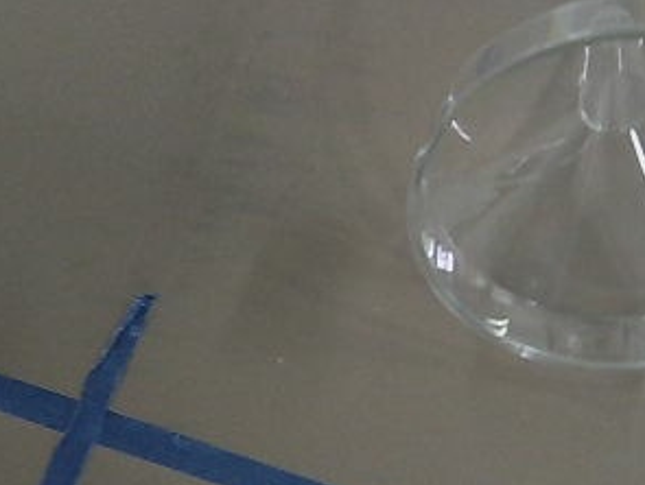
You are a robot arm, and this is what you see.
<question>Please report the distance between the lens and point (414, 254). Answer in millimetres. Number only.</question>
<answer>311</answer>
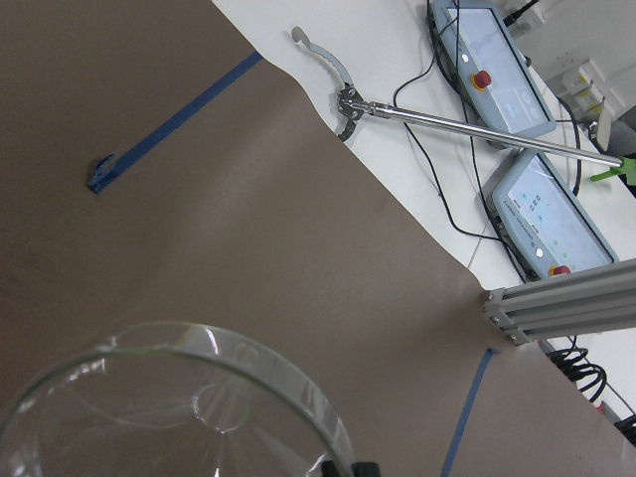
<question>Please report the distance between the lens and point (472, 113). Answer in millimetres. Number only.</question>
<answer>809</answer>
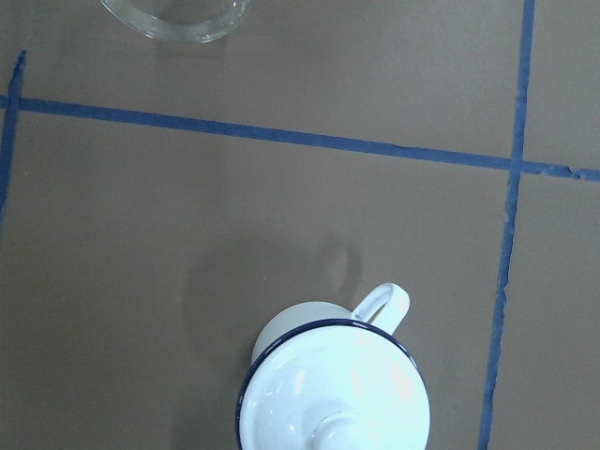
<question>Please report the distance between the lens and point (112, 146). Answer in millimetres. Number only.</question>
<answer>333</answer>
